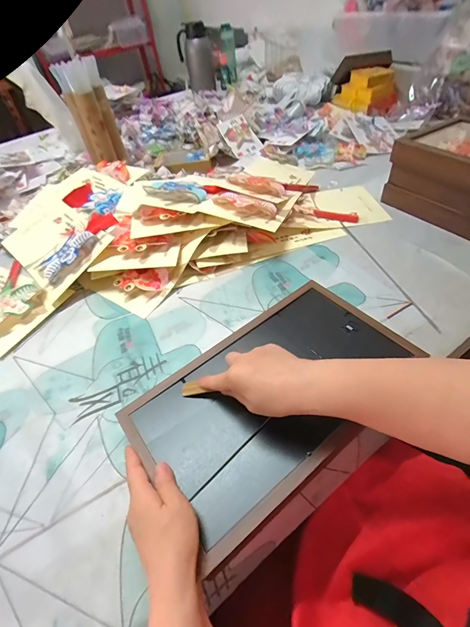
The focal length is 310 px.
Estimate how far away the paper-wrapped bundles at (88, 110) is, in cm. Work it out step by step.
Opposite edges: (74, 58), (109, 161)
Actual size ≈ 32.6 cm
Apparent size = sqrt((109 - 74)^2 + (161 - 58)^2) = 109 px
Distance from the camera = focal length * actual size / apparent size = 310 * 32.6 / 109 = 92.7 cm
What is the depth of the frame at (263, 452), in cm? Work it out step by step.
Opposite edges: (201, 566), (426, 353)
Actual size ≈ 39.4 cm
Apparent size = sqrt((426 - 201)^2 + (566 - 353)^2) = 310 px
Distance from the camera = focal length * actual size / apparent size = 310 * 39.4 / 310 = 39.4 cm
